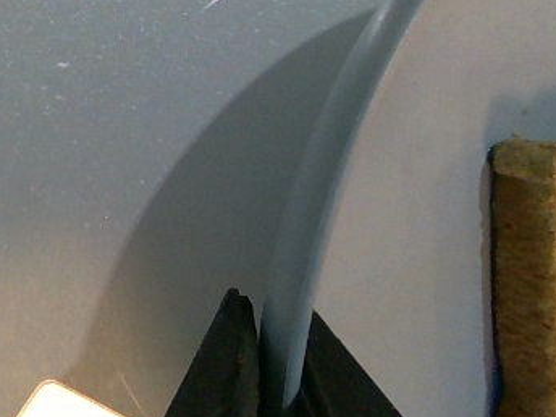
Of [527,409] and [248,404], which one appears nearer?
[248,404]

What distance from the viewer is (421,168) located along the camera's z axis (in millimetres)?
128

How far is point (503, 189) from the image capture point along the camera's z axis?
141 millimetres

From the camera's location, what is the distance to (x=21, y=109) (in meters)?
0.12

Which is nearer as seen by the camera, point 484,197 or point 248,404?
point 248,404

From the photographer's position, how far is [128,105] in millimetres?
132

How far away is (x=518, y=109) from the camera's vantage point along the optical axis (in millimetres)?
147

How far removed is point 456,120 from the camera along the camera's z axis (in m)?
0.13

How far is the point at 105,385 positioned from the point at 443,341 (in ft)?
0.23

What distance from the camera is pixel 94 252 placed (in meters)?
0.13

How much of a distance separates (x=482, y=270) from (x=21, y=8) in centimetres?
10.8

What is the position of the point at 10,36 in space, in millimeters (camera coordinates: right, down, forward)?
(-52, -33, 119)

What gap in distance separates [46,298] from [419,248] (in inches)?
2.92

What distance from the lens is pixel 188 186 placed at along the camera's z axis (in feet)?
0.45

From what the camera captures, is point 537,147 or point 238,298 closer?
point 238,298

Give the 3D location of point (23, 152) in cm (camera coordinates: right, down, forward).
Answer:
(-5.0, -1.1, 12.2)

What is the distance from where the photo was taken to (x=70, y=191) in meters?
0.13

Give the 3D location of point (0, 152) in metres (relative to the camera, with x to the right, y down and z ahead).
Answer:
(-0.054, -0.011, 0.119)

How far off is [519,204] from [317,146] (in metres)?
0.07

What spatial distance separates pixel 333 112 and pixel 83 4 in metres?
0.07

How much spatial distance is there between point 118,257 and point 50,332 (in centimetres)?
2.0
